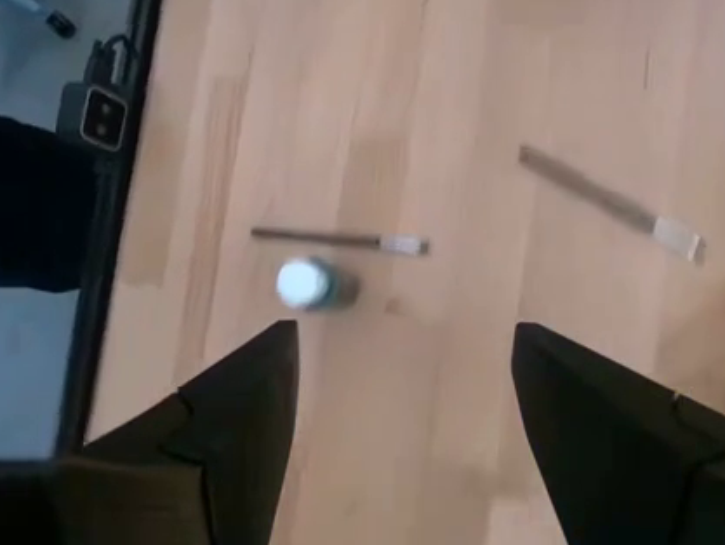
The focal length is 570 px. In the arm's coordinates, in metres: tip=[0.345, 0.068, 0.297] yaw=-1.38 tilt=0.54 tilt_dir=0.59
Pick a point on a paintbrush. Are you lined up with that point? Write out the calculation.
Paintbrush: at (668, 230)
Spot straight below the gripper: (470, 333)
Offset right in the picture ~ 0.135 m
Offset up in the picture ~ 0.070 m
Picture right, in the arm's axes = (cos(yaw), sin(yaw)) = (cos(-1.38), sin(-1.38)) = (0.190, -0.982)
Picture up, in the arm's axes = (-sin(yaw), cos(yaw)) = (0.982, 0.190)
Move = offset right * picture right + offset up * picture up = 0.135 * (0.190, -0.982) + 0.070 * (0.982, 0.190) = (0.094, -0.119) m
Goal = tip + move = (0.345, 0.068) + (0.094, -0.119) = (0.439, -0.051) m
Distance to move = sqrt(0.094**2 + (-0.119)**2) = 0.152 m
Lined up (within 0.02 m)? 0.152 >= 0.02, so no
